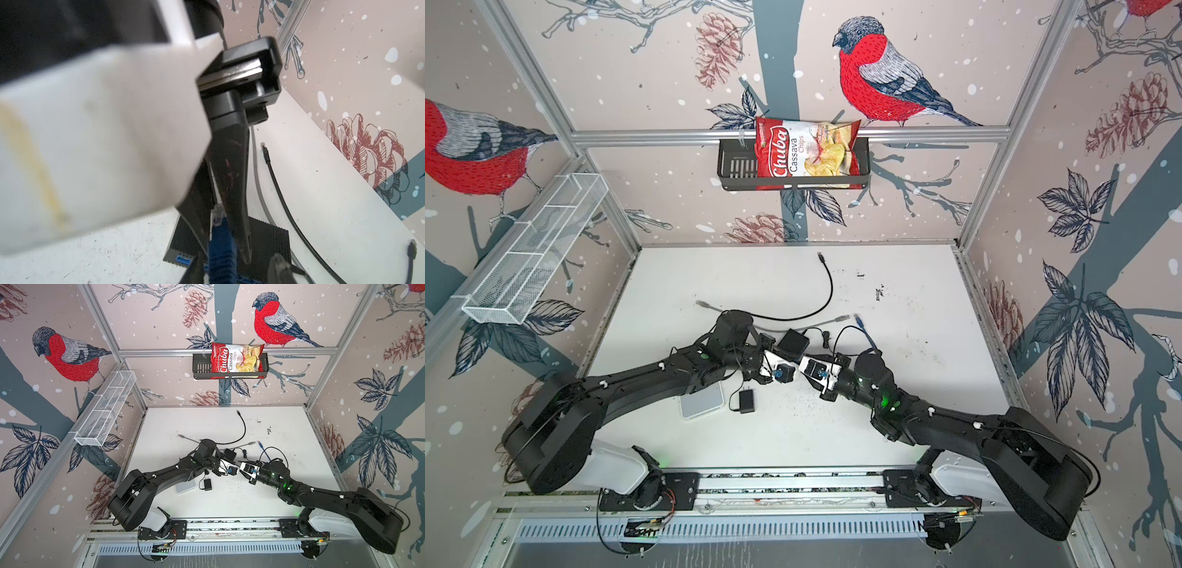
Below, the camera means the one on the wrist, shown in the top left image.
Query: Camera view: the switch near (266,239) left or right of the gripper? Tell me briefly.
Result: Right, no doubt.
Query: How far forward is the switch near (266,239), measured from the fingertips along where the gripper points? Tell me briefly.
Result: 11.6 centimetres from the fingertips.
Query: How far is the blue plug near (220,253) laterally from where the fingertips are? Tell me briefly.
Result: 0.7 centimetres left.
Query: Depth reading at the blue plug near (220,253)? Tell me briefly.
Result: Roughly 10.1 centimetres.
